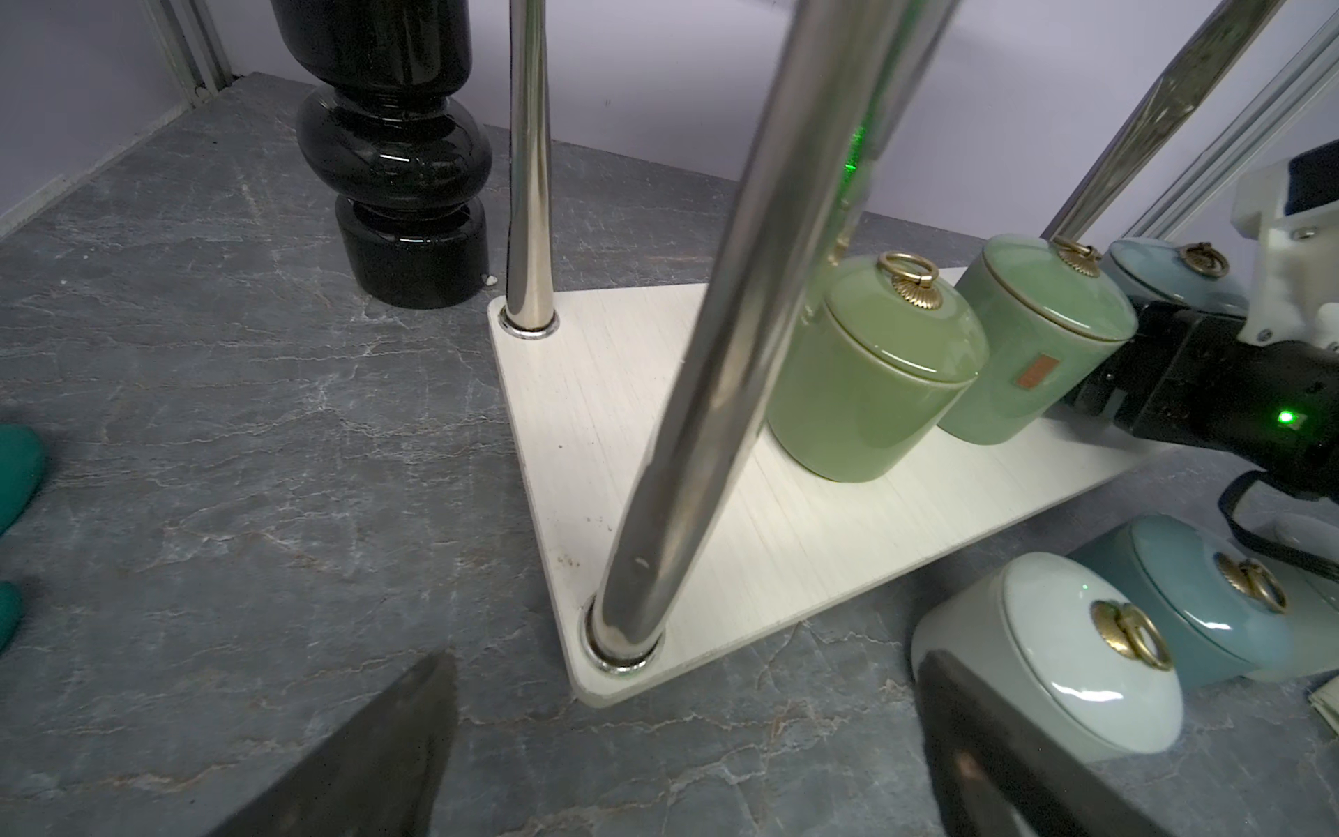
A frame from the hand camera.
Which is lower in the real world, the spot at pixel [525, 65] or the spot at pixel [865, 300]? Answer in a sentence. The spot at pixel [865, 300] is lower.
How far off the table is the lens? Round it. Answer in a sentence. It's 9 inches up.
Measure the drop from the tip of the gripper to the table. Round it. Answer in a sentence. The tips are 5 inches up.
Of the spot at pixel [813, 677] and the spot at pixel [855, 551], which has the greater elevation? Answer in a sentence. The spot at pixel [855, 551] is higher.
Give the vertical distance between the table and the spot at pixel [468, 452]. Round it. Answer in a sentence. It's 0 inches up.
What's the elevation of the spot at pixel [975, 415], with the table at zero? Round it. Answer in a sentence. It's 3 inches up.
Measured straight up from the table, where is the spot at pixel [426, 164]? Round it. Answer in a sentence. It's 4 inches up.
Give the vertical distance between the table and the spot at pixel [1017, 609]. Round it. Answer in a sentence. It's 3 inches up.
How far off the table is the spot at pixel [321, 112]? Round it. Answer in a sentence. It's 4 inches up.
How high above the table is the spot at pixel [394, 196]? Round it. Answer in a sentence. It's 3 inches up.
